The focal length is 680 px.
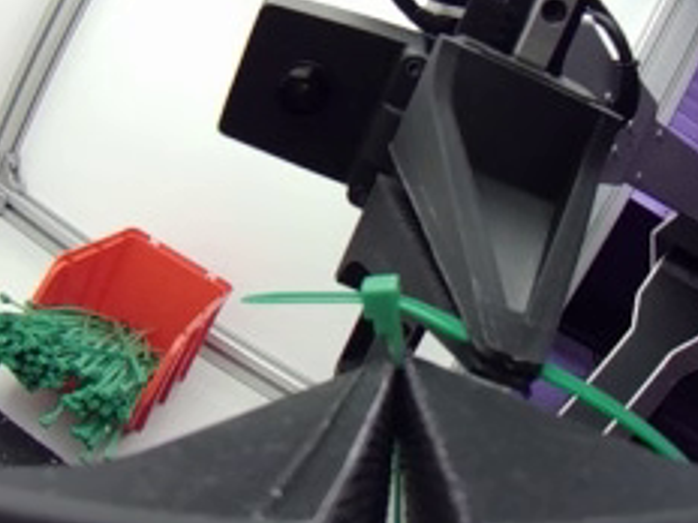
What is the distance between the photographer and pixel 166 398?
0.72 m

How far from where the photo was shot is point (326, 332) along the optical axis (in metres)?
0.88

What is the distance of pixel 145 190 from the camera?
34.87 inches

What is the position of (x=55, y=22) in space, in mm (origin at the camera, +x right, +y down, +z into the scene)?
(-410, -319, 839)

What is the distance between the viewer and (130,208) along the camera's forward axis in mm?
893

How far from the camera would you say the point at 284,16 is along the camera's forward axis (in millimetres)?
185

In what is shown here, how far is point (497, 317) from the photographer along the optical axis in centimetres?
10.7

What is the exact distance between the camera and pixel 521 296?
11.4cm

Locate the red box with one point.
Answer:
(130,308)

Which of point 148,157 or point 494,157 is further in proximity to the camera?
point 148,157

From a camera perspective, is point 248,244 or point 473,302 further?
point 248,244

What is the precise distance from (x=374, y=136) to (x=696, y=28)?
71.1 cm

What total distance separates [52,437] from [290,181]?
443 mm

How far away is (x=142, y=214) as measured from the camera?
0.89m

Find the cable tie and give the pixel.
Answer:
(431, 314)

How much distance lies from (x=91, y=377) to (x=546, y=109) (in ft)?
1.55

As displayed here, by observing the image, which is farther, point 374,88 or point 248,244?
point 248,244

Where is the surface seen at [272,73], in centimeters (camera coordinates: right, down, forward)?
(-2.3, -5.4, 19.1)

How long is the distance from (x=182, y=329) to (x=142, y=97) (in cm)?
32.2
